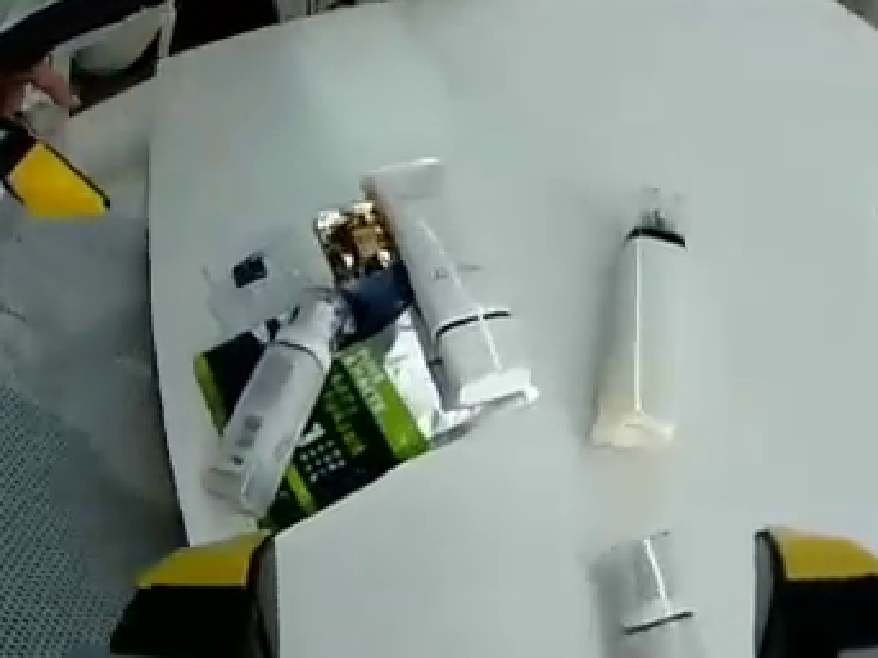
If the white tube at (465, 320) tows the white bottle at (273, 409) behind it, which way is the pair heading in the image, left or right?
right
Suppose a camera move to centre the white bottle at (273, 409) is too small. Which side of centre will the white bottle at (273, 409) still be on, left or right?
left
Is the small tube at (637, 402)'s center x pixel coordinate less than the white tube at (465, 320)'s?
no
